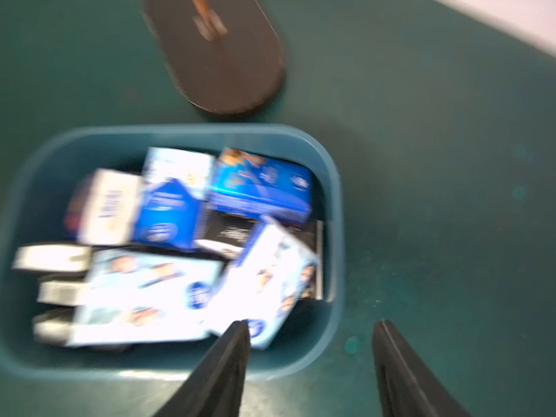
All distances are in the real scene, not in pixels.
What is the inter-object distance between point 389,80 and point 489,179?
149mm

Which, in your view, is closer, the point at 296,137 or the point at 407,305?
the point at 296,137

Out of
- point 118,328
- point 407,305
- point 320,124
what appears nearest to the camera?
point 118,328

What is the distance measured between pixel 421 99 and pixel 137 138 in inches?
11.55

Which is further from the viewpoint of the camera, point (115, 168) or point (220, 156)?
point (115, 168)

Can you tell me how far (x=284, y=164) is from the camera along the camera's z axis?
0.197 metres

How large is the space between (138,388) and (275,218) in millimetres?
189

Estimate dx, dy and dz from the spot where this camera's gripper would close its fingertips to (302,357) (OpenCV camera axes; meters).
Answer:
(0.007, 0.041, 0.058)

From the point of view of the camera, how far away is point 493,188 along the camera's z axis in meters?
0.222

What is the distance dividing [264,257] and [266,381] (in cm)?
11.3

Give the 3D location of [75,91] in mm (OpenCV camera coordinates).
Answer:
(-239, -130, 302)

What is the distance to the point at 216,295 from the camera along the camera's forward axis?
170mm

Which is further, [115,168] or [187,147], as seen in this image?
[115,168]

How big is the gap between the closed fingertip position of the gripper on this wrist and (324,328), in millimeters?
71

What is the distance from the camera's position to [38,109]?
0.988 ft

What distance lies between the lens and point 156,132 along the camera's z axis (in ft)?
0.663

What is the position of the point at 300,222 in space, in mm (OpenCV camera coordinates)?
(19, 11, 189)

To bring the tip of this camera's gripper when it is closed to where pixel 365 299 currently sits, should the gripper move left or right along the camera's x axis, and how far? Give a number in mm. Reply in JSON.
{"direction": "right", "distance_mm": 71}

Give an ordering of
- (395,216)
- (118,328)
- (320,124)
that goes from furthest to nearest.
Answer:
(320,124) > (395,216) > (118,328)

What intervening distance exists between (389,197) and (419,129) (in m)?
0.084

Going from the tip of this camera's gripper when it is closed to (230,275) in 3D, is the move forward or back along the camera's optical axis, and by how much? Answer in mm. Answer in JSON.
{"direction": "forward", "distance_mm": 74}

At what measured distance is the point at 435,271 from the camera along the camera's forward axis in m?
0.208

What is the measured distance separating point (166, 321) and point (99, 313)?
46 millimetres

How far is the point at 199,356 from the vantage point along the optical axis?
17.7 centimetres

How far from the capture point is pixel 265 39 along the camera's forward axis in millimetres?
269

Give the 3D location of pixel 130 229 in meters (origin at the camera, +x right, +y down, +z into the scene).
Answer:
(-0.111, 0.015, 0.189)

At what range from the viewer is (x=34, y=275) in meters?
0.197
